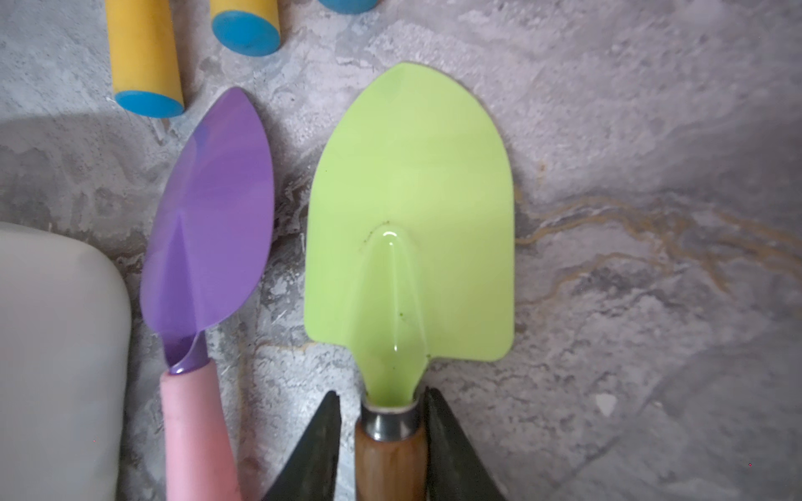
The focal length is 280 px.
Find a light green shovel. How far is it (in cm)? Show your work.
Pixel: (410, 272)
Edge pixels: (305, 282), (513, 282)
Span in the image = 513 − 305 = 208 px
Real span ≈ 6.8 cm
Distance = focal length × real span ÷ span in the image = 280 × 6.8 ÷ 208 = 9.2 cm
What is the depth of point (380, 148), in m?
0.096
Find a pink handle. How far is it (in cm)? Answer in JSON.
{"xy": [201, 468], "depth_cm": 9.9}
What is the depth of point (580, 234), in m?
0.085
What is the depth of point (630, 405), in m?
0.080
